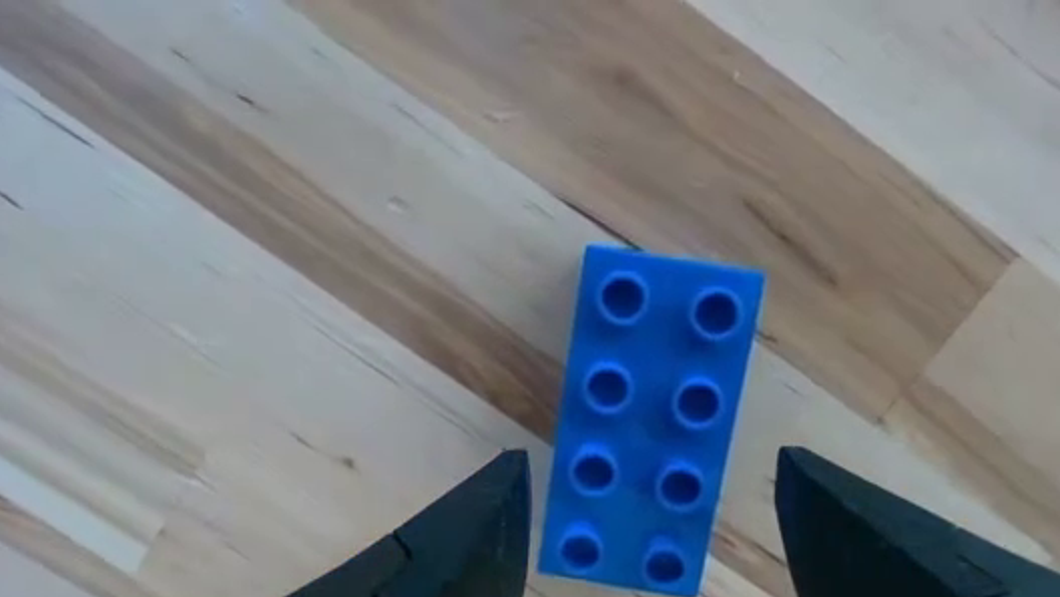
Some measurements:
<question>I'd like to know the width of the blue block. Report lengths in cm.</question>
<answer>3.1 cm</answer>
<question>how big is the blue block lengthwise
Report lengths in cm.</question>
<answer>Around 6.3 cm long.</answer>
